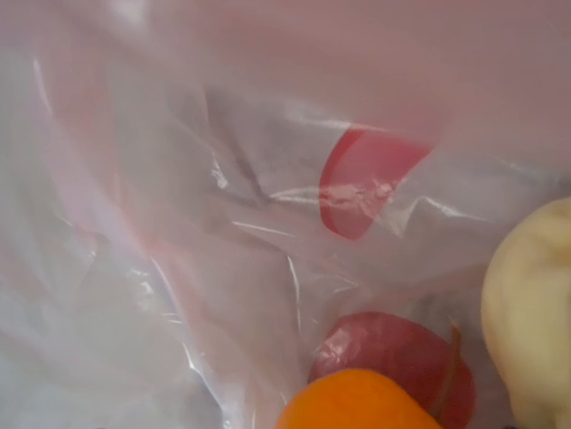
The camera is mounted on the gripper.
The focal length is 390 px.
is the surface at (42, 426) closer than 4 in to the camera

No.

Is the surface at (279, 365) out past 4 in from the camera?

Yes.

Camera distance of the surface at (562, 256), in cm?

9.0 cm from the camera.

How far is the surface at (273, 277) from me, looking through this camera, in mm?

Estimated at 150 mm.

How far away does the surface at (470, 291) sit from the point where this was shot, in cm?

That's 12.5 cm.

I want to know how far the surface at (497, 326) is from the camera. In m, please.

It's 0.094 m away.

